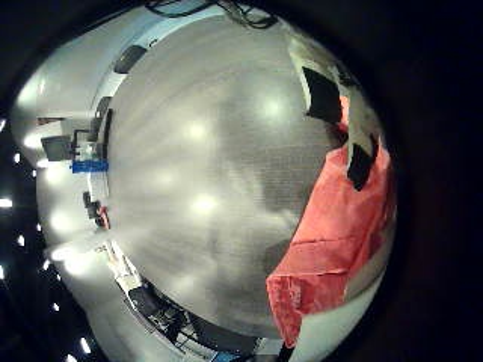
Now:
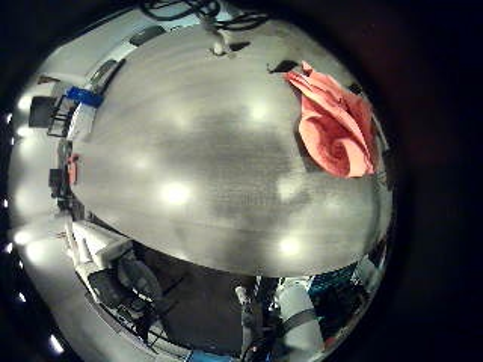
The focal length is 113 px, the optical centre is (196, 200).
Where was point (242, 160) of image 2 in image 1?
[213, 283]
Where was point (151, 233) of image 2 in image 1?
[168, 292]
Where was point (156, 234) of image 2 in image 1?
[171, 294]
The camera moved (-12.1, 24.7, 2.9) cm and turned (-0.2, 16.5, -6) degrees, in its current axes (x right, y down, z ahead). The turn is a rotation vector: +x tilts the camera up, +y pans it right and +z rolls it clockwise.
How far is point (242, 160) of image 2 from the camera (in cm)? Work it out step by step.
In image 1: (213, 283)
Lens distortion: too large to triangulate
Estimated depth ≈ 18.0 cm
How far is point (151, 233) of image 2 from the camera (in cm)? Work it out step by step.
In image 1: (168, 292)
Lens distortion: too large to triangulate
Estimated depth ≈ 26.9 cm
